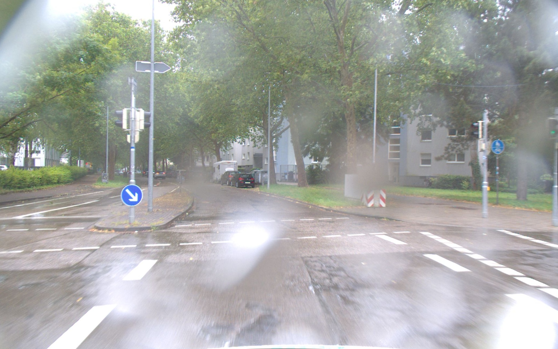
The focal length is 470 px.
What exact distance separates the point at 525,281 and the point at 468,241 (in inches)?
163

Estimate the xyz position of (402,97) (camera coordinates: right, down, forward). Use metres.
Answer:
(5.80, -3.44, 22.81)

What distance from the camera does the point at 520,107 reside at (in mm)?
24511

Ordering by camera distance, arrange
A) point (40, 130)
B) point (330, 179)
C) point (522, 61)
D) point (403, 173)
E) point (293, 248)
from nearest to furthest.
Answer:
point (293, 248) < point (522, 61) < point (40, 130) < point (330, 179) < point (403, 173)

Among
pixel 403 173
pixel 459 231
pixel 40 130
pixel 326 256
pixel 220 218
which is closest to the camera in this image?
pixel 326 256

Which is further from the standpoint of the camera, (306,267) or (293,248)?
(293,248)

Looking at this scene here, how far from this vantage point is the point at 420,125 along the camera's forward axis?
4959 centimetres

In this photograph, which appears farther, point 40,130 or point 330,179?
point 330,179

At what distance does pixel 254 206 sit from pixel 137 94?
42.4 m

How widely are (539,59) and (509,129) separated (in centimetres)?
345

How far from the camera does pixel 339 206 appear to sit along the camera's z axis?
19.5m

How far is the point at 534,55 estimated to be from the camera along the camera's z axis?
19408mm

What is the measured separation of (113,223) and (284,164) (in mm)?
58200

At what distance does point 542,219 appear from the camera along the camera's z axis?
51.1 ft

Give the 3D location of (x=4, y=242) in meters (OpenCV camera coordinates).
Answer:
(-6.07, 1.48, 10.20)

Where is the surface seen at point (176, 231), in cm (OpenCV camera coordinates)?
(-312, 165, 1371)

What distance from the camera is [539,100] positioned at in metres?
18.7

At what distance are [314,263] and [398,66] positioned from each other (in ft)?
48.7

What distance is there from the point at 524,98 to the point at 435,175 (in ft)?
99.7

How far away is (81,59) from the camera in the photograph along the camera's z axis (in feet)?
82.8

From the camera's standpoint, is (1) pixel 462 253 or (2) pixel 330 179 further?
(2) pixel 330 179

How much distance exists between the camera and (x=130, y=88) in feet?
186

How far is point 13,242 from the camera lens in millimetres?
10276
